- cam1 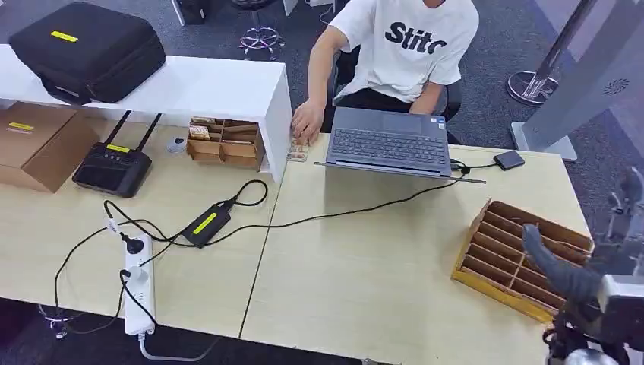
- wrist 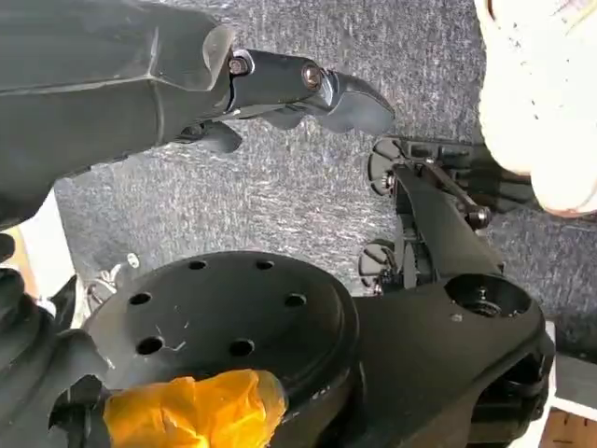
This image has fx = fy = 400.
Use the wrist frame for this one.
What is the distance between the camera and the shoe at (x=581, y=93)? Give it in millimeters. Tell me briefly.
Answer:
Depth: 294 mm.
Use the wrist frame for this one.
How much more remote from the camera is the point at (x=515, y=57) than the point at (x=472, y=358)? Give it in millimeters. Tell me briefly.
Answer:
Roughly 144 mm farther from the camera.
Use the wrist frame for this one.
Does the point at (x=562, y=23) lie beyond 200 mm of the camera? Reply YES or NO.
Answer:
YES
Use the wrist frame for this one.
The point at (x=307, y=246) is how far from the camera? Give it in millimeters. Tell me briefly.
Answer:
654 mm, roughly.
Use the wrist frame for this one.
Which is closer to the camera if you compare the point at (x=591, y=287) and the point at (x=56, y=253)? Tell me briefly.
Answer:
the point at (x=591, y=287)
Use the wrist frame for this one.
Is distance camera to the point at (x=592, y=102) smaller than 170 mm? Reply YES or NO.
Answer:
NO
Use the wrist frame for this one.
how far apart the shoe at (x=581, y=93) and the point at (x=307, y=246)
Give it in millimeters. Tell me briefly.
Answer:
Looks like 430 mm.
